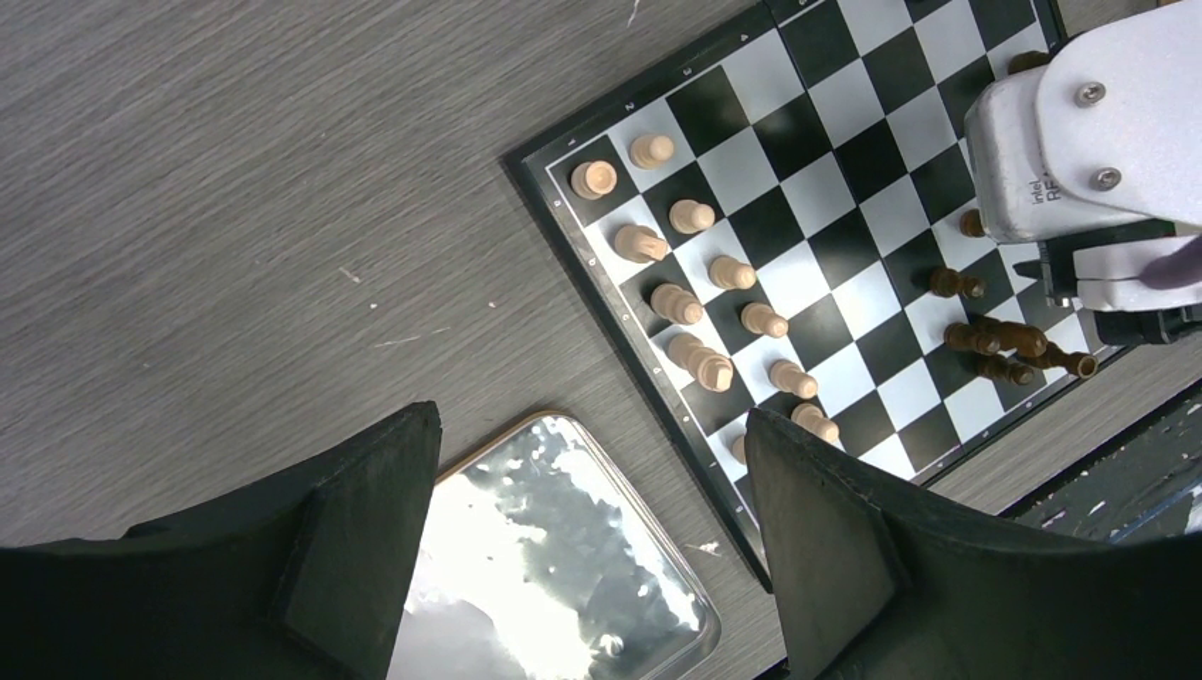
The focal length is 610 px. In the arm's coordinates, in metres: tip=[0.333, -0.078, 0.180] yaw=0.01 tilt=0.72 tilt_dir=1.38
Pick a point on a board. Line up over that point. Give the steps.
Board: at (811, 102)
Going straight down, the gripper lands at: (537, 323)
Gap right in the image: about 0.132 m
Gap up in the image: about 0.108 m
Image right, in the arm's axes = (cos(yaw), sin(yaw)) = (cos(0.01), sin(0.01)) = (1.000, 0.010)
Image up, in the arm's axes = (-sin(yaw), cos(yaw)) = (-0.010, 1.000)
Move = gap right * image right + gap up * image up = 0.132 * (1.000, 0.010) + 0.108 * (-0.010, 1.000) = (0.131, 0.109) m
Goal = tip + move = (0.333, -0.078) + (0.131, 0.109) = (0.464, 0.031) m
Distance to move = sqrt(0.131^2 + 0.109^2) = 0.170 m
Already lined up (within 0.02 m)? 0.170 >= 0.02, so no
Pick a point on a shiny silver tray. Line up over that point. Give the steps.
Shiny silver tray: at (557, 594)
Going straight down, the gripper lands at: (537, 323)
Gap right in the image: about 0.008 m
Gap up in the image: about -0.154 m
Image right, in the arm's axes = (cos(yaw), sin(yaw)) = (cos(0.01), sin(0.01)) = (1.000, 0.010)
Image up, in the arm's axes = (-sin(yaw), cos(yaw)) = (-0.010, 1.000)
Move = gap right * image right + gap up * image up = 0.008 * (1.000, 0.010) + (-0.154) * (-0.010, 1.000) = (0.010, -0.154) m
Goal = tip + move = (0.333, -0.078) + (0.010, -0.154) = (0.343, -0.232) m
Distance to move = sqrt(0.010^2 + (-0.154)^2) = 0.154 m
Already lined up (within 0.02 m)? 0.154 >= 0.02, so no
